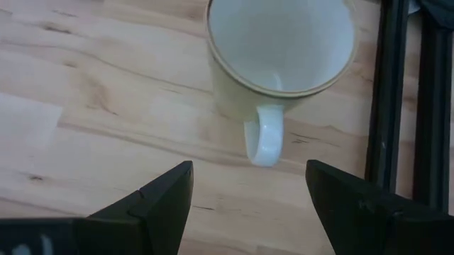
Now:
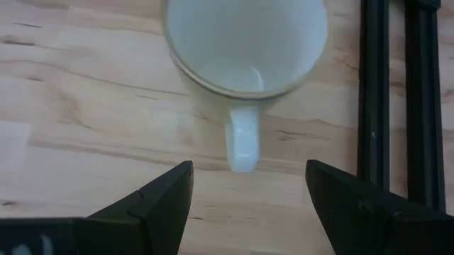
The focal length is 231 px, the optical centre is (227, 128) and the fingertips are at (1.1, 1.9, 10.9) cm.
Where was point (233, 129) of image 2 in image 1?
[259, 124]
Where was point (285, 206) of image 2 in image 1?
[291, 205]
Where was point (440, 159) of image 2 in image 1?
[446, 172]
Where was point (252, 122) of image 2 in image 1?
[277, 120]
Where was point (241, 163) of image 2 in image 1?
[263, 157]
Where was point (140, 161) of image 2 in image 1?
[158, 150]
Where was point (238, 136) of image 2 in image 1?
[264, 132]
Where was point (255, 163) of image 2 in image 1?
[275, 157]
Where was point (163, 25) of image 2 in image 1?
[205, 19]
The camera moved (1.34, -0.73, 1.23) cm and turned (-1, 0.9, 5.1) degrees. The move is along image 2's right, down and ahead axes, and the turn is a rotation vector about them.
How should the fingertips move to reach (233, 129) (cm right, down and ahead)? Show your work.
In image 1: (259, 124)
Lens distortion: small
With the camera's turn undone = (259, 124) rotated by (1, -0.9, -5.1) degrees = (255, 117)
Disparity in x = 255 − 233 = 22 px
Pixels from centre = 255 − 227 = 28 px
Depth = (focal length × move right − pixels from centre × move ahead) / disparity = (231 × 1.34 − 28 × 1.23) / 22 = (309.54 − 34.44) / 22 = 275.1 / 22 = 12.5 cm
Right of the camera = (x − centre x) × depth / focal length = (233 − 227) × 12.5 / 231 = 0.3 cm
Down from the camera = (y − centre y) × depth / focal length = (129 − 128) × 12.5 / 231 = 0.1 cm
Offset = (right, down, depth) − fingertips = (0.3, 0.1, 12.5) − (1.1, 1.9, 10.9) = (-0.8, -1.8, 1.6) cm
Between the fingers? no
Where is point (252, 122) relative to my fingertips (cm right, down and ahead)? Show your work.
In image 1: (277, 120)
Lens distortion: small
With the camera's turn undone = (277, 120) rotated by (1, -0.9, -5.1) degrees = (272, 112)
Disparity in x = 272 − 252 = 20 px
Pixels from centre = 272 − 227 = 45 px
Depth = (focal length × move right − pixels from centre × move ahead) / disparity = (231 × 1.34 − 45 × 1.23) / 20 = (309.54 − 55.35) / 20 = 254.19 / 20 = 12.7 cm
Right of the camera = (x − centre x) × depth / focal length = (252 − 227) × 12.7 / 231 = 1.4 cm
Down from the camera = (y − centre y) × depth / focal length = (122 − 128) × 12.7 / 231 = -0.3 cm
Offset = (right, down, depth) − fingertips = (1.4, -0.3, 12.7) − (1.1, 1.9, 10.9) = (0.3, -2.2, 1.8) cm
Between the fingers? no
